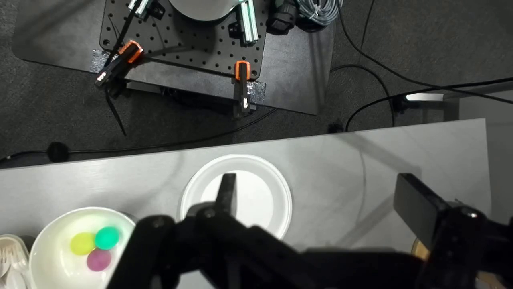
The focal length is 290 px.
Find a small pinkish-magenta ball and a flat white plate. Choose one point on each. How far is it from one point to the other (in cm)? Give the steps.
Small pinkish-magenta ball: at (99, 259), depth ≈ 51.1 cm
Flat white plate: at (256, 200), depth ≈ 61.1 cm
Difference in the image plane ≈ 28.6 cm
Depth difference = 61.1 - 51.1 = 10.0 cm
Distance = √(difference in the image plane² + depth difference²) = √(28.6² + 10.0²) = 30.3 cm
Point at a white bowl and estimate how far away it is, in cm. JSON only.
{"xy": [50, 257], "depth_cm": 49.4}
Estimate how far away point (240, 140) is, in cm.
141.1
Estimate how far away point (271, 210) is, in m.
0.618
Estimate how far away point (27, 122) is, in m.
1.224
